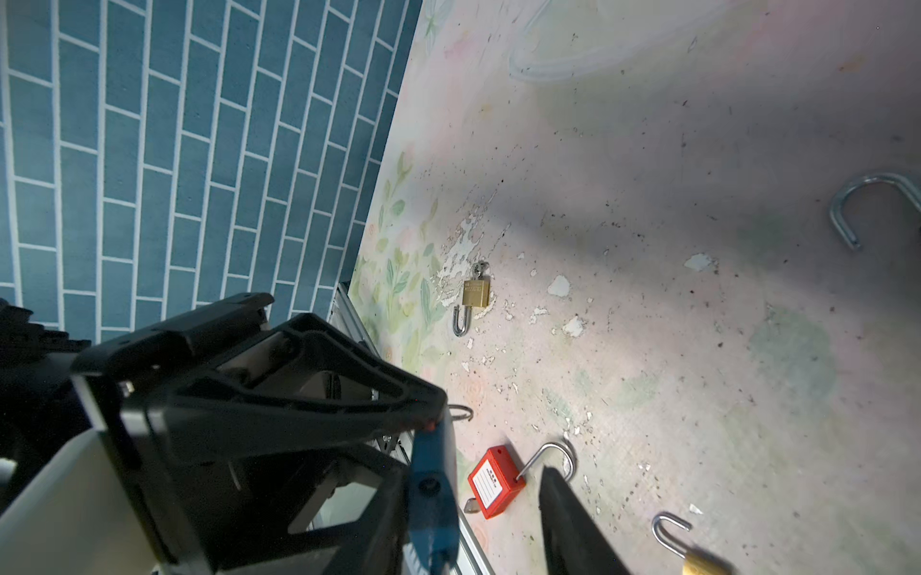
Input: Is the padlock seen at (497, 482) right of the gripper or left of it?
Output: Right.
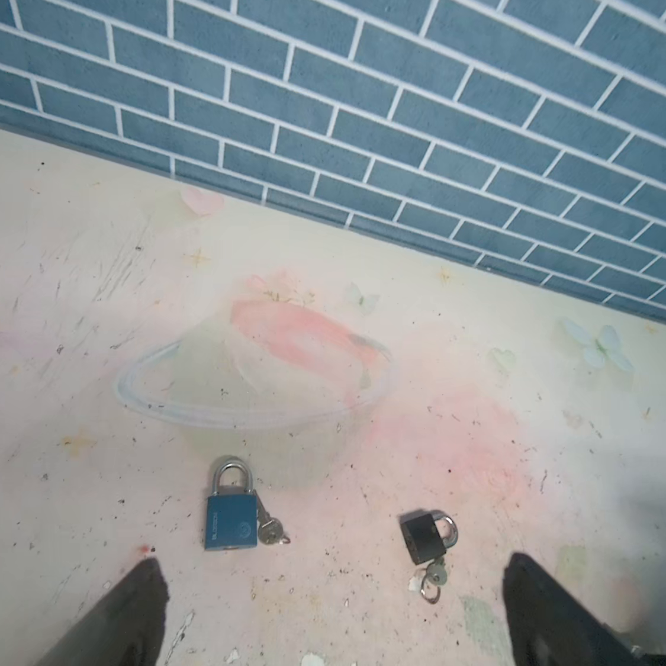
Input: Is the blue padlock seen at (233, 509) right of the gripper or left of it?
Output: Left.
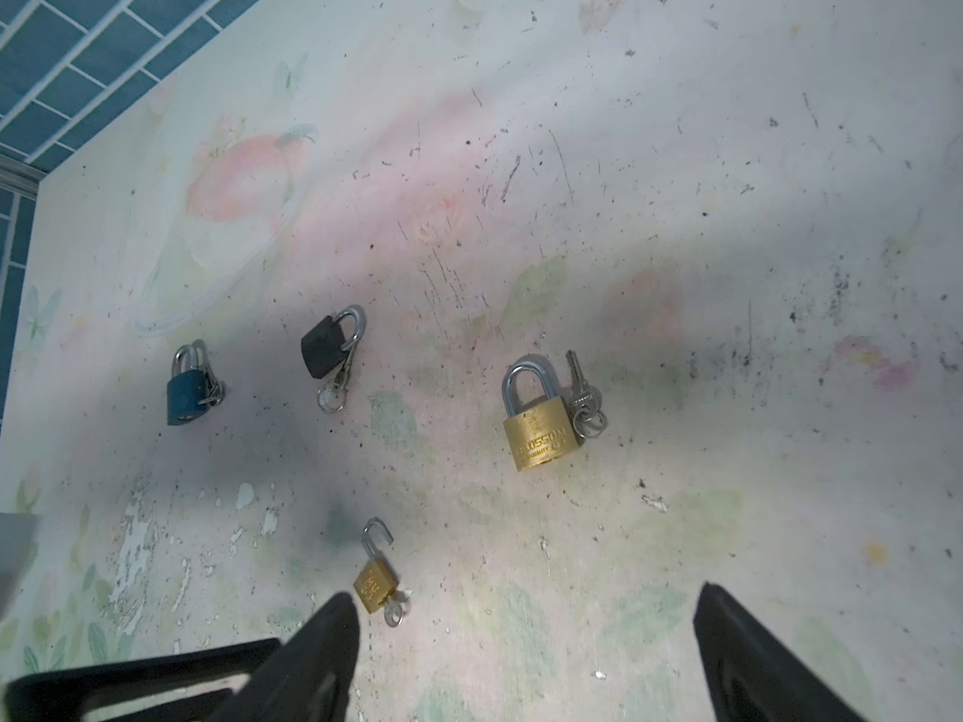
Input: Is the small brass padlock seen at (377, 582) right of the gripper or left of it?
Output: Left.
